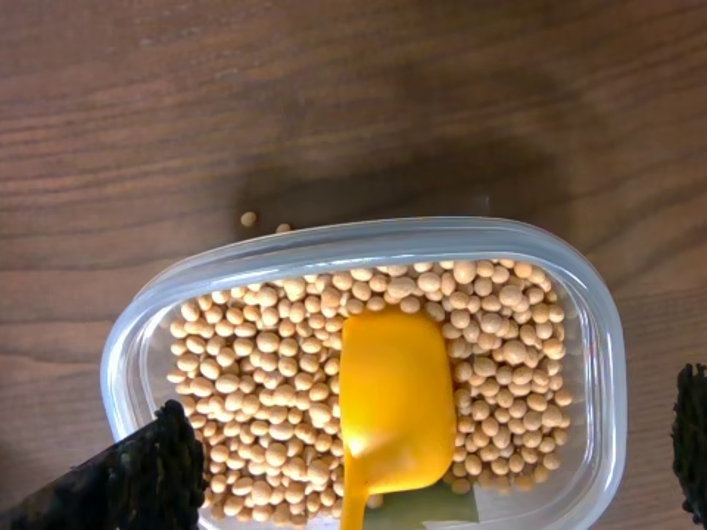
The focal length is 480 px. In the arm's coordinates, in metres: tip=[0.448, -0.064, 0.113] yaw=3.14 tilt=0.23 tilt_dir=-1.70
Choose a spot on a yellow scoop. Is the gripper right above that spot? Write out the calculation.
Yellow scoop: pixel (398, 411)
Going straight down, the gripper lands at: (413, 328)
Error right in the picture ≈ -0.005 m
Error up in the picture ≈ -0.026 m
Picture right, in the arm's axes = (cos(yaw), sin(yaw)) = (cos(3.14), sin(3.14)) = (-1.000, 0.002)
Picture up, in the arm's axes = (-sin(yaw), cos(yaw)) = (-0.002, -1.000)
Move = error right × picture right + error up × picture up = -0.005 × (-1.000, 0.002) + (-0.026) × (-0.002, -1.000) = (0.005, 0.026) m
New position = tip + move = (0.448, -0.064) + (0.005, 0.026) = (0.453, -0.038) m
Distance to move = √(0.005² + 0.026²) = 0.026 m
Lined up (within 0.02 m)? 0.026 ≥ 0.02, so no
